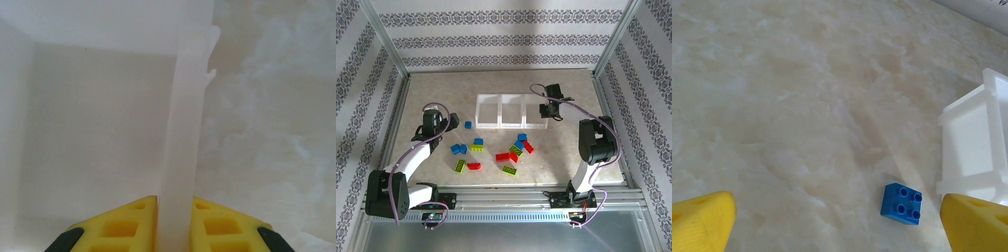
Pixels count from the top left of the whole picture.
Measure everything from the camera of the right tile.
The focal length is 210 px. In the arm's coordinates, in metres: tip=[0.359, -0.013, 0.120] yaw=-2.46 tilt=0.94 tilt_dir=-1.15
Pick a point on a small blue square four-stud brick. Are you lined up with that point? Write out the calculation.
Small blue square four-stud brick: pixel (902, 203)
Spot straight below the gripper: (799, 213)
Offset right in the picture ≈ 0.095 m
Offset up in the picture ≈ 0.009 m
Picture right, in the arm's axes = (cos(yaw), sin(yaw)) = (cos(-2.46), sin(-2.46)) = (-0.777, -0.630)
Picture up, in the arm's axes = (-sin(yaw), cos(yaw)) = (0.630, -0.777)
Move = offset right · picture right + offset up · picture up = 0.095 · (-0.777, -0.630) + 0.009 · (0.630, -0.777) = (-0.068, -0.067) m
Goal = tip + move = (0.359, -0.013) + (-0.068, -0.067) = (0.291, -0.080) m
Length of the move = √((-0.068)² + (-0.067)²) = 0.095 m
Lined up (within 0.02 m)? 0.095 ≥ 0.02, so no
